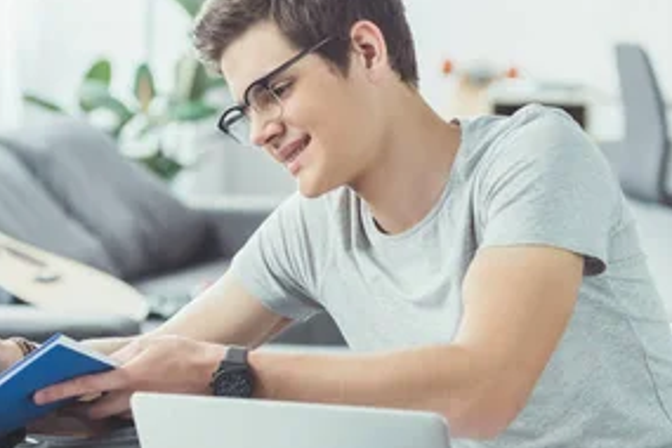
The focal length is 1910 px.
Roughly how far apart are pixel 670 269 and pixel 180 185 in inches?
69.3

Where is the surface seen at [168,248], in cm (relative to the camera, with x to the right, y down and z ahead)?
(-43, 6, 492)

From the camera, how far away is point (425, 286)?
189 centimetres

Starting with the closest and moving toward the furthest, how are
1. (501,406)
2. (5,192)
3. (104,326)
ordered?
(501,406) → (104,326) → (5,192)

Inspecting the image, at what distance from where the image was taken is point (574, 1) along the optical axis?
6742 millimetres

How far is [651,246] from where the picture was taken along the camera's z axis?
6.81 metres

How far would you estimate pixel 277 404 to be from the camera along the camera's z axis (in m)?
1.32

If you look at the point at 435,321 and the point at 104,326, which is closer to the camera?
the point at 435,321

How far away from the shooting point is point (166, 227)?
4941 mm

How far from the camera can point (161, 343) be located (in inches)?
63.5

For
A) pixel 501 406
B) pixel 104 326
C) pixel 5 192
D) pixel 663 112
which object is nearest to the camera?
pixel 501 406

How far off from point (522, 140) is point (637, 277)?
0.18 metres

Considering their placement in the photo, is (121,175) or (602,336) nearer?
(602,336)

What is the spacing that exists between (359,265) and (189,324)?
0.69 feet

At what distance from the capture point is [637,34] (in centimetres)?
670

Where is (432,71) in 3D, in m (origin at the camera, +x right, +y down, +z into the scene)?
(0.35, -0.55, 6.88)

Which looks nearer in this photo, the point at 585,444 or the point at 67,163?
the point at 585,444

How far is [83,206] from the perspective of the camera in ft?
15.2

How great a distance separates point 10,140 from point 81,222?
263mm

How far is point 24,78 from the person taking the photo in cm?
553

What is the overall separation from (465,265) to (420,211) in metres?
0.09

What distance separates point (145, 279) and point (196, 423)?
342cm

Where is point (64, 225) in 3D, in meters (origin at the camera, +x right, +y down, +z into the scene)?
(-0.63, 0.00, 4.41)
